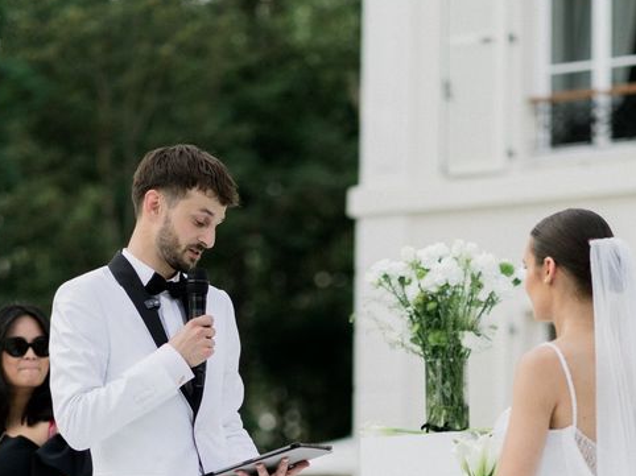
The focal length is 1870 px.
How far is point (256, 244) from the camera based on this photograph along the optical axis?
23766 mm

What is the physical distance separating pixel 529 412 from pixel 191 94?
60.1 ft

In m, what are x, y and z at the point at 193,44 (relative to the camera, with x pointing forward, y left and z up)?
(22.62, 1.51, 2.34)

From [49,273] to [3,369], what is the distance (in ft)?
52.0

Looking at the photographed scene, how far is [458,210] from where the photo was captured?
45.4 ft

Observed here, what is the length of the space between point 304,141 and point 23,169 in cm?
356

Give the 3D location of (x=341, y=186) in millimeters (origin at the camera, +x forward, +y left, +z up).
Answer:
(23242, -286, 638)

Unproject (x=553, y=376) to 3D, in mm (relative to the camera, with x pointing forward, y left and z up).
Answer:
(4508, -567, -334)

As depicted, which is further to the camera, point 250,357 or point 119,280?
point 250,357

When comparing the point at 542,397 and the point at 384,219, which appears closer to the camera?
the point at 542,397

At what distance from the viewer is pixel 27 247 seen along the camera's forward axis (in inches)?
874

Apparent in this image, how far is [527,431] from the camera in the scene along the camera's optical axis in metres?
4.50

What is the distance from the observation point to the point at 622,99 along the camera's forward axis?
13.4 metres

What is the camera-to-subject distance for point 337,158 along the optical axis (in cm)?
2355

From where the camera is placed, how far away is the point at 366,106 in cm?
1441

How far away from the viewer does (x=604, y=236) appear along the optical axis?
4647mm

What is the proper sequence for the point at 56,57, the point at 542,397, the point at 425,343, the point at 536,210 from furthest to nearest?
the point at 56,57 → the point at 536,210 → the point at 425,343 → the point at 542,397

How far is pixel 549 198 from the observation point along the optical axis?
13.4 meters

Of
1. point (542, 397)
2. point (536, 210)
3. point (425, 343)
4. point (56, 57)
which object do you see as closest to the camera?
point (542, 397)

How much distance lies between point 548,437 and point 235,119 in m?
19.3

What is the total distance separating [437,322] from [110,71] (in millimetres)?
17438

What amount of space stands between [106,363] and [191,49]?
18.2m
